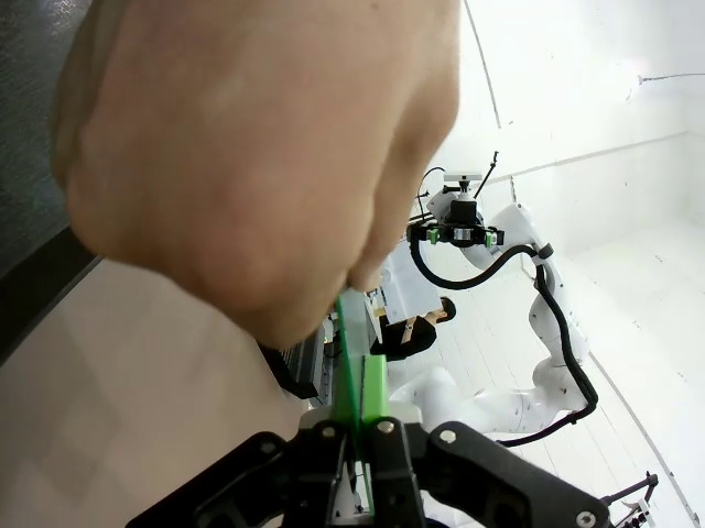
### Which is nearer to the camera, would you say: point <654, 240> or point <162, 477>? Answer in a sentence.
In this photo, of point <654, 240> and point <162, 477>, the one closer to the camera is point <162, 477>.

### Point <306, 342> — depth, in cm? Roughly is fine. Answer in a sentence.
The depth of point <306, 342> is 66 centimeters.

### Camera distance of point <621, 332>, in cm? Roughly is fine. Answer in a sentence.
Point <621, 332> lies at roughly 330 centimeters from the camera.

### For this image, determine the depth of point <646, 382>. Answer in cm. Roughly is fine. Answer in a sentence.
The range from the camera to point <646, 382> is 271 centimeters.

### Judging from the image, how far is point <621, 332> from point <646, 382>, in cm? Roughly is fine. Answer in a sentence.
The 3D distance between point <621, 332> and point <646, 382> comes to 70 centimeters.

